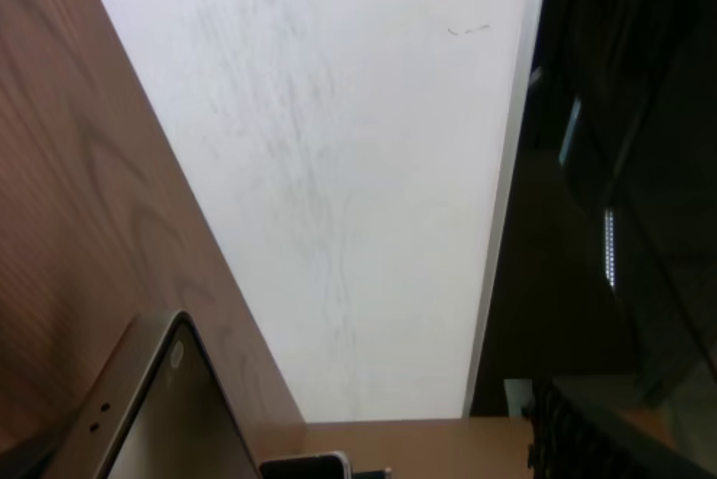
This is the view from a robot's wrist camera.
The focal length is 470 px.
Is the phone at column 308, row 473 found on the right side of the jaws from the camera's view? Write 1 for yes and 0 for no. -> 0
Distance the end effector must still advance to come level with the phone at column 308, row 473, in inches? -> 2.6 inches
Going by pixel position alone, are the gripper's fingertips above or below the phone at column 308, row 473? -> above
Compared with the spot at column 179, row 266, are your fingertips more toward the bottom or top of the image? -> bottom
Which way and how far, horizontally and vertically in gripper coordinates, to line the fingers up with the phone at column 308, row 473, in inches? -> left: 0.8 inches and down: 4.3 inches
